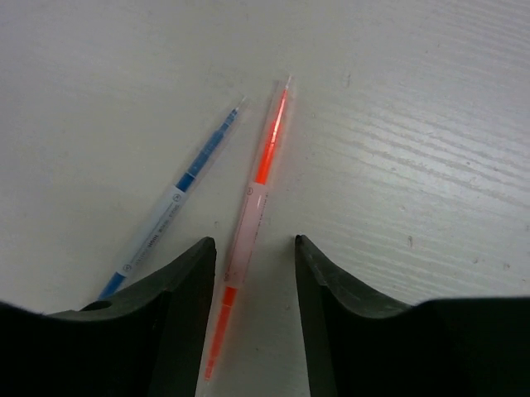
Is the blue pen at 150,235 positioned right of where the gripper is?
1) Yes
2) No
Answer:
2)
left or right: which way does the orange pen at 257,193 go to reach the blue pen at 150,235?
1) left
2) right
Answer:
1)
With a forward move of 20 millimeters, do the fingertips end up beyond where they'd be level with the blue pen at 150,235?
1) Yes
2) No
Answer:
1)
